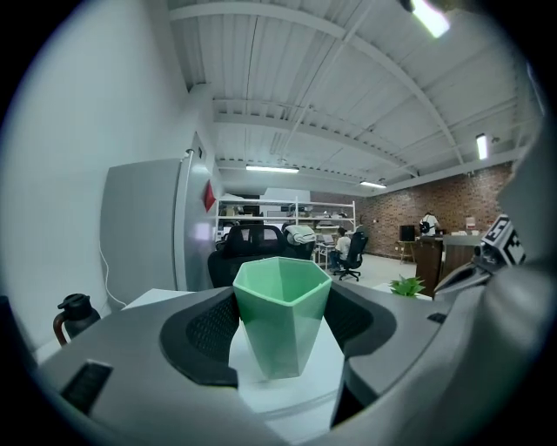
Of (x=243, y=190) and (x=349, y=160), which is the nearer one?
(x=349, y=160)

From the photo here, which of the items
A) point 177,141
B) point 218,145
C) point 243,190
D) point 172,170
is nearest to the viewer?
point 172,170

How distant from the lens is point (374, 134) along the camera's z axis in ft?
6.300

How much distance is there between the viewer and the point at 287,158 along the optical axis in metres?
3.101

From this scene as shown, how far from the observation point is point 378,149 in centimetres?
235.9

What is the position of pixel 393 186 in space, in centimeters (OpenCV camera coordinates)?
(413.8, -125.0, 384.5)

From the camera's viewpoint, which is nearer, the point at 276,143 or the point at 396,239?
the point at 276,143

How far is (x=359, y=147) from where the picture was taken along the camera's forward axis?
7.228 ft

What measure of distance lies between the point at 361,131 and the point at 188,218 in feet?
9.358

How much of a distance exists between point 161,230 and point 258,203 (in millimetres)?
3020

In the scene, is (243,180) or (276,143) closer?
(276,143)

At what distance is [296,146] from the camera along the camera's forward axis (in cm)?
261.6

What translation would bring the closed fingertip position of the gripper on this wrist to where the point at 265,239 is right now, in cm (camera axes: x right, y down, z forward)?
(-9.3, 4.8, 62.6)

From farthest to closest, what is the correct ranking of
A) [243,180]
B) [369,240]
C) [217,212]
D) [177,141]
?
[369,240], [243,180], [217,212], [177,141]

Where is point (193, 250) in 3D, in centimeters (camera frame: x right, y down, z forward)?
(-40.0, 13.6, 53.8)

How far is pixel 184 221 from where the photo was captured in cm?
46.5

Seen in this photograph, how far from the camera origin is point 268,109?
1616 mm

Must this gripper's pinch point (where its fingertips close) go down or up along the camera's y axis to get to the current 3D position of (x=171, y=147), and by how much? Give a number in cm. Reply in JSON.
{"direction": "up", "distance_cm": 73.5}

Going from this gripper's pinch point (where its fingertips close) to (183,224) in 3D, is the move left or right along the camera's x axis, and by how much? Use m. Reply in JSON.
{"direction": "left", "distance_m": 0.395}

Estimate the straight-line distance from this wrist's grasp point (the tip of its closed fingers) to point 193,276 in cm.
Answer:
60.7

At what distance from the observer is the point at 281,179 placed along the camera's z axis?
3899 mm

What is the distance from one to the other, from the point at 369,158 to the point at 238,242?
3.667 metres

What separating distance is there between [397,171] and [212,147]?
497.0 cm

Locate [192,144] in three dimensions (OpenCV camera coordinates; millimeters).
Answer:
(-860, -759, 1049)

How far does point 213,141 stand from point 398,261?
5.858 m

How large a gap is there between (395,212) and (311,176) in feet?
10.965

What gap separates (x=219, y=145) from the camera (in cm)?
245.3
